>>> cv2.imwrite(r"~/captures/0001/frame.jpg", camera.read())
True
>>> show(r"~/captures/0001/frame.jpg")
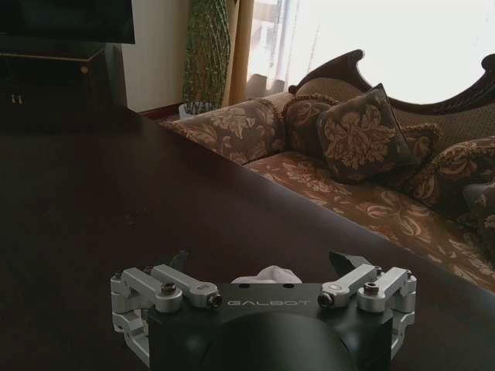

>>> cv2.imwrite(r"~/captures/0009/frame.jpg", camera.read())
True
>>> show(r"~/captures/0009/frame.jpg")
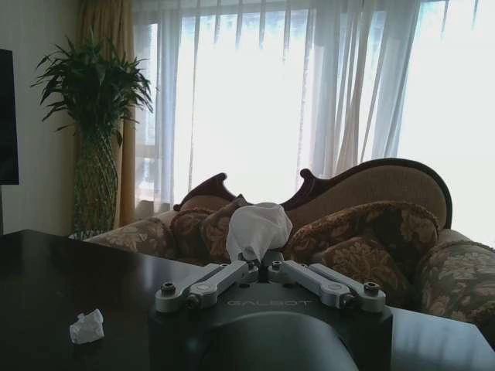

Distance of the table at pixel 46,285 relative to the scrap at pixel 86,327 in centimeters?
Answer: 23.1cm
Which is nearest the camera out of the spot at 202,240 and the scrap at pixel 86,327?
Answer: The scrap at pixel 86,327
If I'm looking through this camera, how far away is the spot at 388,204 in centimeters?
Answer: 149.1cm
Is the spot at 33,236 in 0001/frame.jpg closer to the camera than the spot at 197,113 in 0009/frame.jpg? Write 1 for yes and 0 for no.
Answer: 1
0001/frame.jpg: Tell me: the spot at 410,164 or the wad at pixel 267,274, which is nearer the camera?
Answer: The wad at pixel 267,274
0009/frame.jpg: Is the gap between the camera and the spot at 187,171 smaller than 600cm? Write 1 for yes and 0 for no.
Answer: 1
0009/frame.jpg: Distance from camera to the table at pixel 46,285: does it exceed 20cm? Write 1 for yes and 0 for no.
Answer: 1
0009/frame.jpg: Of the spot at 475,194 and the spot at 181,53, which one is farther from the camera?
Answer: The spot at 181,53
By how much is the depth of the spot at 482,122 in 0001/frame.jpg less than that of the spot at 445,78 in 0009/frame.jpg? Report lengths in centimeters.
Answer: 84.1cm
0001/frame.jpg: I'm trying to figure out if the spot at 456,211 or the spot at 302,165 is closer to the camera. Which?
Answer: The spot at 456,211
